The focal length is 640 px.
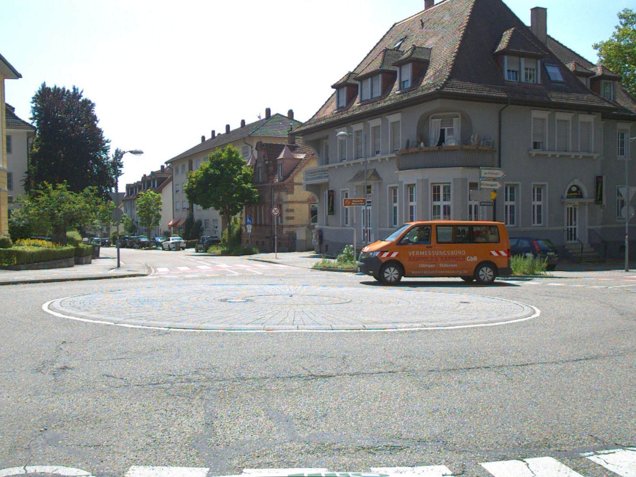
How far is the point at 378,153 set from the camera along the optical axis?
38.1m

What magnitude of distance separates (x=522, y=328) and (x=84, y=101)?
52443 mm

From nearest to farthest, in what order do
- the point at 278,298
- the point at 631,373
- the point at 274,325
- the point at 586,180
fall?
the point at 631,373 → the point at 274,325 → the point at 278,298 → the point at 586,180

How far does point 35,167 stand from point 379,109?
33077 mm

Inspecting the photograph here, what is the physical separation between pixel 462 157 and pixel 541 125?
22.1 ft

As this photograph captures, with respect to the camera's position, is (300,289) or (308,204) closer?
(300,289)

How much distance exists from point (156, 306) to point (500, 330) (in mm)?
6318

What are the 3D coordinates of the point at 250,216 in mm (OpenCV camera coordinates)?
(-5545, -1753, 52271)

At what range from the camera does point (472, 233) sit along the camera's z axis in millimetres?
21724

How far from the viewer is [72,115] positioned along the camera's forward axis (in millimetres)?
54691

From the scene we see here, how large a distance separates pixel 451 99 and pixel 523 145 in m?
5.31

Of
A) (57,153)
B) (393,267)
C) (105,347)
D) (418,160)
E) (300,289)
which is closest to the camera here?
(105,347)

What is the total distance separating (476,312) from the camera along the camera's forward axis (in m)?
11.8

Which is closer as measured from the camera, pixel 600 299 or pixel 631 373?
pixel 631 373

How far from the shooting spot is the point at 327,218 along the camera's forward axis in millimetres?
46309

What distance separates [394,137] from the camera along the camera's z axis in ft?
120

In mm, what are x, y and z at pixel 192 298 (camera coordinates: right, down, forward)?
(-2732, 1237, 13898)

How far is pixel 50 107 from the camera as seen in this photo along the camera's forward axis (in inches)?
2057

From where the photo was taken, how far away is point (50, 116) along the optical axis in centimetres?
5236

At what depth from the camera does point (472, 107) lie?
3321cm

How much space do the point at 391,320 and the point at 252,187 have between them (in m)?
49.5

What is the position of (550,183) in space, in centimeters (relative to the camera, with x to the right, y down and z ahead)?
(1289, -293, 3591)

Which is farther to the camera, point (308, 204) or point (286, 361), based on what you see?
point (308, 204)
